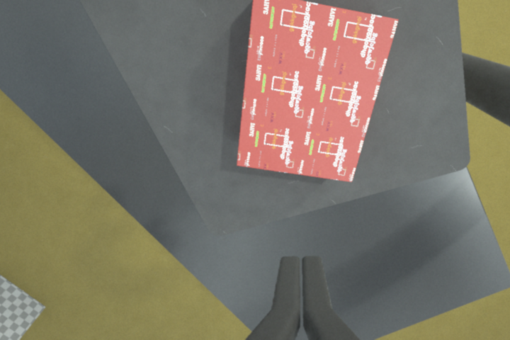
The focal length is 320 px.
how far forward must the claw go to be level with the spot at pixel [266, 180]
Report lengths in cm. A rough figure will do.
about 36 cm
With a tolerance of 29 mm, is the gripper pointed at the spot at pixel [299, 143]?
no
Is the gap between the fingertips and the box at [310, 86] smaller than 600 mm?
yes
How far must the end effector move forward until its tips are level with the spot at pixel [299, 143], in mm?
about 290 mm
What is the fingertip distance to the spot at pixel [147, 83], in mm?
about 410 mm
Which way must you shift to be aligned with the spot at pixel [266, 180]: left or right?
left
